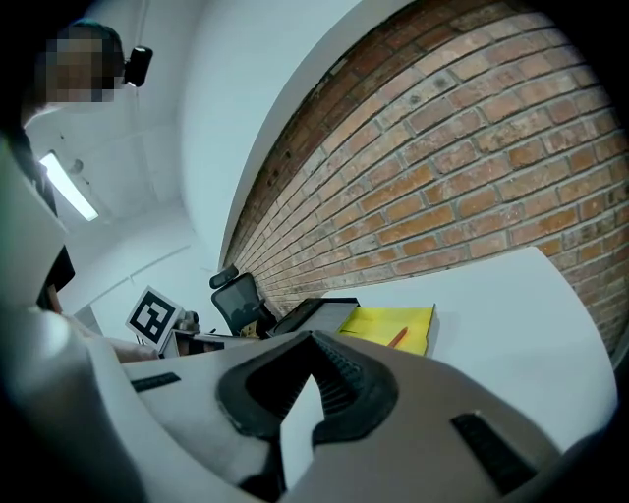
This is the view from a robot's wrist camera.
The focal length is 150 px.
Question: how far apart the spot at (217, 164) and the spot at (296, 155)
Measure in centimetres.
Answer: Around 50.9cm, point to point.

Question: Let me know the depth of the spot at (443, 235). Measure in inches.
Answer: It's about 12.7in away.

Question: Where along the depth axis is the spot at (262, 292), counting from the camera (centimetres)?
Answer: I'd estimate 147.6cm.

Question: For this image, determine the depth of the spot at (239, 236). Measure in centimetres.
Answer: Roughly 125.2cm from the viewpoint.

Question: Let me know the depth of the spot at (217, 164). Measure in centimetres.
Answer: The spot at (217, 164) sits about 66.7cm away.

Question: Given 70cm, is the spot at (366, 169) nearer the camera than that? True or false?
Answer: True.

